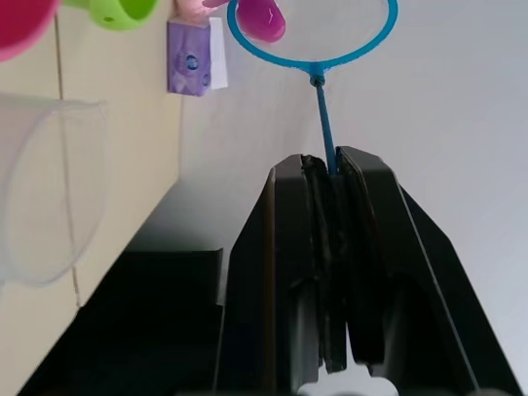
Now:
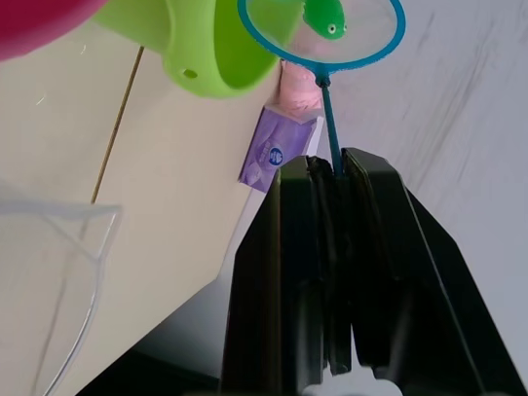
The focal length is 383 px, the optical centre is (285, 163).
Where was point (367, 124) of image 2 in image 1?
hidden
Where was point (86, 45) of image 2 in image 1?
hidden
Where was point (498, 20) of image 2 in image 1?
out of view
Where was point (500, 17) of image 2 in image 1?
out of view
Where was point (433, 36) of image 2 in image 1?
out of view
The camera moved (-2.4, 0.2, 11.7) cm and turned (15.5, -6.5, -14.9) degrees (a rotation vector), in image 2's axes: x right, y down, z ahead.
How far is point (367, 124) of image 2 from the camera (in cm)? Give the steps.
Same point in image 1: hidden, so can't triangulate
Depth ≈ 63.7 cm
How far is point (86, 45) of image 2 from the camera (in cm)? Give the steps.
Same point in image 1: hidden, so can't triangulate
Depth ≈ 20.0 cm
